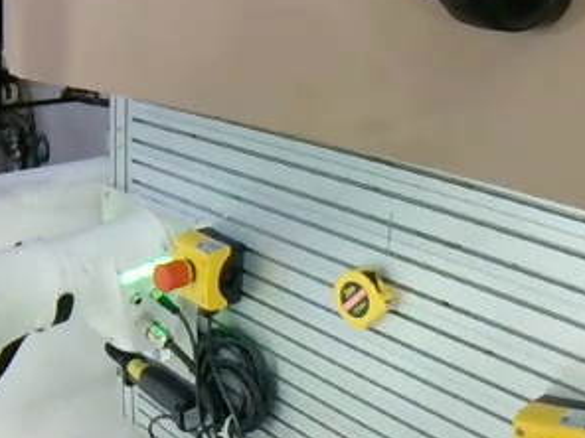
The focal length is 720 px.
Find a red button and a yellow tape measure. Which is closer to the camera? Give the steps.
Red button: at (172, 273), depth ≈ 83.0 cm
Yellow tape measure: at (362, 296), depth ≈ 73.5 cm
Compare the depths: 73.5 < 83.0
Answer: yellow tape measure
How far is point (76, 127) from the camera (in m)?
2.81
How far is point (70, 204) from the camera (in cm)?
202.5
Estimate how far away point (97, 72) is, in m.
0.75
